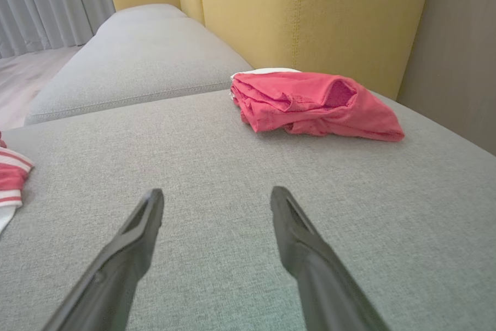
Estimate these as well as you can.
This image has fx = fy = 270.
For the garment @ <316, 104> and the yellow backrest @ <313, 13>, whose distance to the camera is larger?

Probably the yellow backrest.

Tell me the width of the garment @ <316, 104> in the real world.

Just about 6.7cm.

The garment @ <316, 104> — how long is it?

17.1cm.

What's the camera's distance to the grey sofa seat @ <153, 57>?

Approximately 68.6cm.

